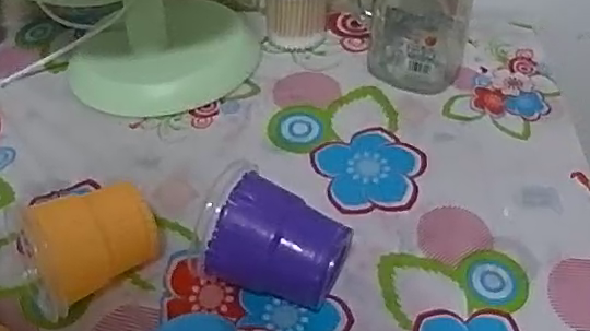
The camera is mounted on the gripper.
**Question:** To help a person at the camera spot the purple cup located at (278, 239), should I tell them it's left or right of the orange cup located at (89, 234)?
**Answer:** Right

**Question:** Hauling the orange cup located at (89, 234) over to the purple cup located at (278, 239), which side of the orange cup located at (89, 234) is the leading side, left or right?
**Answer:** Right

